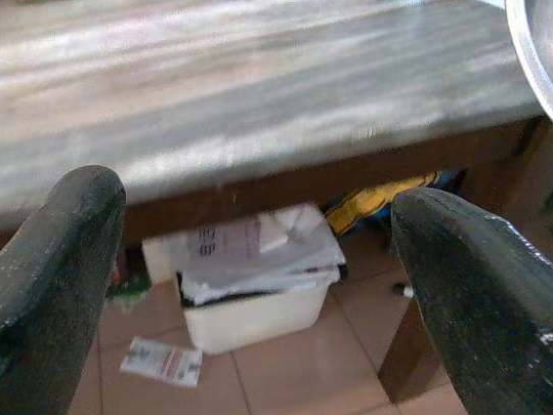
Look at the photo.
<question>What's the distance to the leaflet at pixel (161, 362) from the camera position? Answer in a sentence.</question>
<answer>It's about 0.848 meters away.</answer>
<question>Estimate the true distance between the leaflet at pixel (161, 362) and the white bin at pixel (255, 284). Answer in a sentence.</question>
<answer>It comes to 0.291 meters.</answer>
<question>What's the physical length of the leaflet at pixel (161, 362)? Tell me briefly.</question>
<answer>Approximately 0.155 meters.</answer>
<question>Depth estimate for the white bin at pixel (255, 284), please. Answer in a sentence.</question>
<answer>I'd estimate 0.732 meters.</answer>
